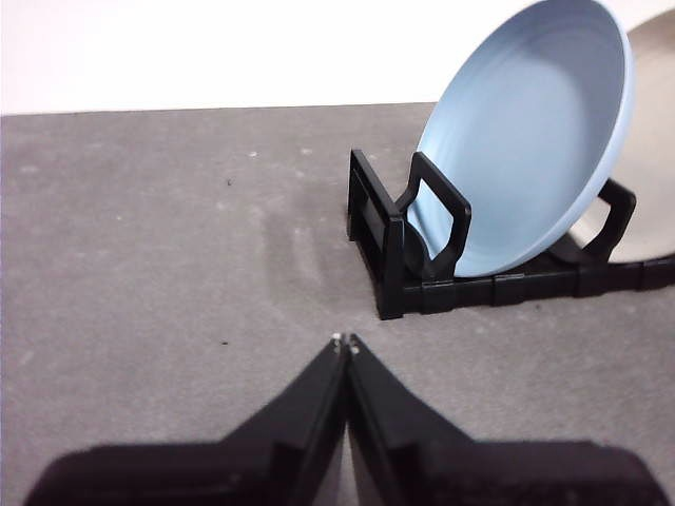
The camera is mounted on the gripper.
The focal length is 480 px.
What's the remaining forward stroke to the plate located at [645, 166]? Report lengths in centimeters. 25.4
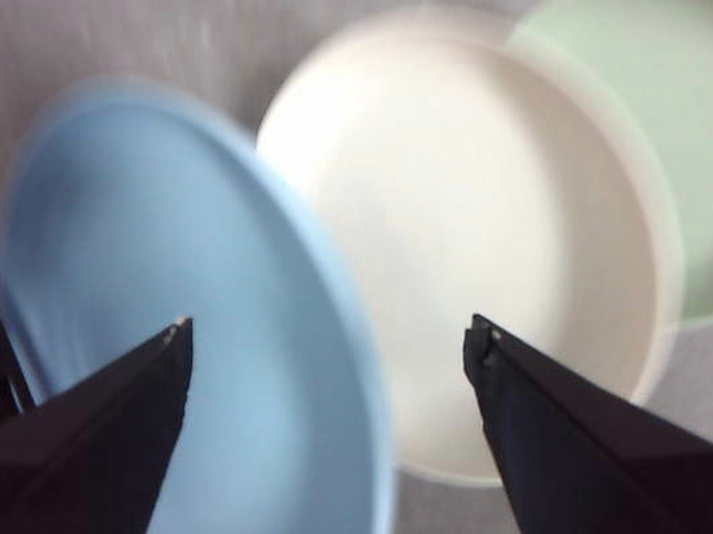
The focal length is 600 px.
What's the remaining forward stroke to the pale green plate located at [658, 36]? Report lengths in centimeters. 23.1
